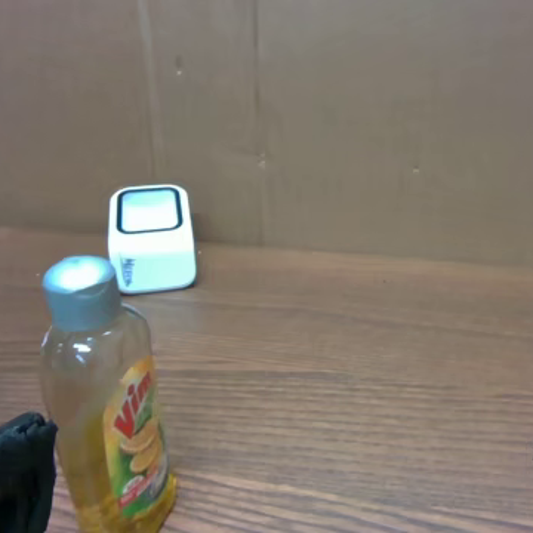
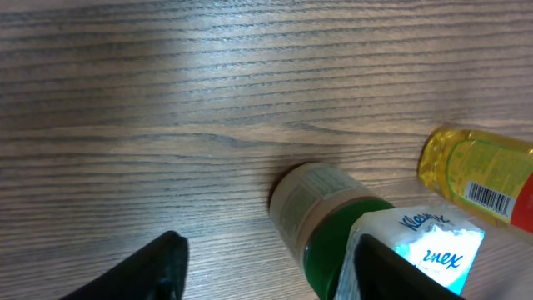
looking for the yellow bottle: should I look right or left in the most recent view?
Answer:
right
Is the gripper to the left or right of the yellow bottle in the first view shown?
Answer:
right
